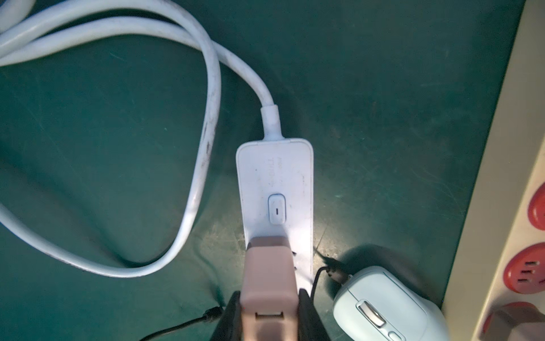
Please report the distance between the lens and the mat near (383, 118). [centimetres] 12.4 centimeters
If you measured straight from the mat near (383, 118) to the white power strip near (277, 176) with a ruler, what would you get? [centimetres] 8.0 centimeters
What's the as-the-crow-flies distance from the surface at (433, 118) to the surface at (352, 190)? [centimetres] 6.6 centimeters
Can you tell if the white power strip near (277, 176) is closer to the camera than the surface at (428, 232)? yes
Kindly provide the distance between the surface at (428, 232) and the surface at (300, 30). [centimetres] 16.2 centimeters
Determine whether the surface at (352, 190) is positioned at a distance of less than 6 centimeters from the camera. no
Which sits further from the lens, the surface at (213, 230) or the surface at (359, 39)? the surface at (213, 230)
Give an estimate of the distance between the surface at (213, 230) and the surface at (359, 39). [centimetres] 15.4 centimeters
